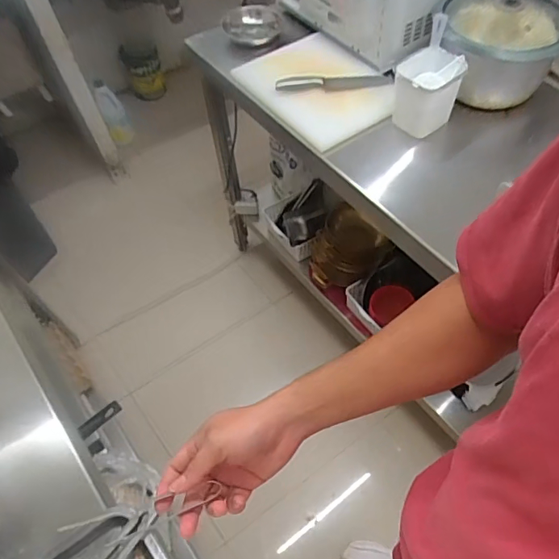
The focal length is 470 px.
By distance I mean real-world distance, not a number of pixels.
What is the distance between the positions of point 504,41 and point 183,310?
131.5 centimetres

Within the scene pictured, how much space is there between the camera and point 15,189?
1805 millimetres

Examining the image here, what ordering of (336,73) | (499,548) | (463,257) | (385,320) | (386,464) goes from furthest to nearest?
1. (386,464)
2. (385,320)
3. (336,73)
4. (463,257)
5. (499,548)

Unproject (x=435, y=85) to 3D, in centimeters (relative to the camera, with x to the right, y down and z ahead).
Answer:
(33.1, -38.9, 102.6)

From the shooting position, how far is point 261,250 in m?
1.91

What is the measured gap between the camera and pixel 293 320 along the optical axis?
1.92 m

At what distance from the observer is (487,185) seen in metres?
1.06

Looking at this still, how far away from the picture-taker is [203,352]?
1844 millimetres

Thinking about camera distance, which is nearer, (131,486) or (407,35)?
(131,486)

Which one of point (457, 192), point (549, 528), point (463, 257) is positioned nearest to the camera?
point (549, 528)

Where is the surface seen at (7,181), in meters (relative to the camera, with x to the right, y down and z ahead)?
(-0.911, -0.303, 1.750)

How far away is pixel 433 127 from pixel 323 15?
1.408ft

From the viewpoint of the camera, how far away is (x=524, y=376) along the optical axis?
0.813ft

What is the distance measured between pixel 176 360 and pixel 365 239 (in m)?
0.89

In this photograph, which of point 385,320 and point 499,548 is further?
point 385,320

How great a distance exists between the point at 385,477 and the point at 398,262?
788 millimetres

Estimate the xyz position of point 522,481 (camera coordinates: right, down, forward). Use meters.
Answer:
(0.141, 0.119, 0.245)

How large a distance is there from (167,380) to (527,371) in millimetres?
1679

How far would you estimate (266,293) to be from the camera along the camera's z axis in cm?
190.3

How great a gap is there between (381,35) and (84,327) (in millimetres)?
1670

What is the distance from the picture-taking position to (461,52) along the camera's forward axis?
3.356 ft

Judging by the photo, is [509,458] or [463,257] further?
[463,257]

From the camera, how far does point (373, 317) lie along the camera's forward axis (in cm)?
135.0
